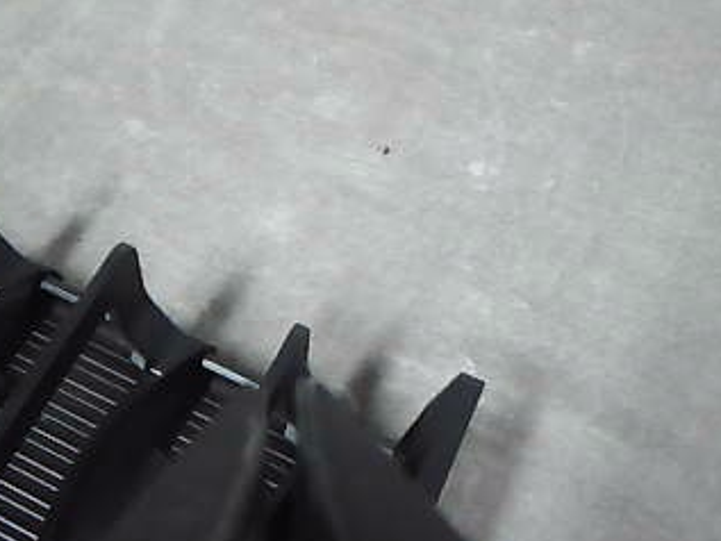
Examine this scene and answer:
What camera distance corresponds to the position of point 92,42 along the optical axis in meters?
0.44

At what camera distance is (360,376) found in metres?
0.38

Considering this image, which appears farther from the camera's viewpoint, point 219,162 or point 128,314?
point 219,162

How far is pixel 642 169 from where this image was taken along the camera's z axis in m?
0.43

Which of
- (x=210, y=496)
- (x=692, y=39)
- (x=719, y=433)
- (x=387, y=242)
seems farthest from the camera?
(x=692, y=39)

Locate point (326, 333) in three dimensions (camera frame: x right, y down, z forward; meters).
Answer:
(-0.013, 0.023, 0.382)

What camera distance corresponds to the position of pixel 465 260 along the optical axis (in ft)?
1.32

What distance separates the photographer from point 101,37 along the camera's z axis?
439 millimetres

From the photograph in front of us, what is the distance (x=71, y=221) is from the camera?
0.39 metres

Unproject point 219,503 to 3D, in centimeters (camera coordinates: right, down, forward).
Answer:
(-1.3, 2.0, 9.2)

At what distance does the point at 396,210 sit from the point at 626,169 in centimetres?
9.9

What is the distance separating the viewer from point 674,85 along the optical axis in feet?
1.50

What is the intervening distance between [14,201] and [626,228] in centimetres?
24.3

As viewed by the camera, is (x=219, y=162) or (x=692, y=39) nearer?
(x=219, y=162)

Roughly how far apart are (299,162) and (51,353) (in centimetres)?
15.8

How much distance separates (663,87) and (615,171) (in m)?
0.05

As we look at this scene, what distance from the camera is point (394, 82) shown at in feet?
1.46

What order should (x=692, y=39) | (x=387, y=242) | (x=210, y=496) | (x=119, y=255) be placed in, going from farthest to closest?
(x=692, y=39), (x=387, y=242), (x=119, y=255), (x=210, y=496)

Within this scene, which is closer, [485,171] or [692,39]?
[485,171]

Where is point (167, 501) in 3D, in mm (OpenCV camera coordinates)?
(-17, 20, 92)

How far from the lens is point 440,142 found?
431 mm

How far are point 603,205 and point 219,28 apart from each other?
18.2 centimetres

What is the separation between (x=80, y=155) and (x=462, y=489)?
19.6 centimetres
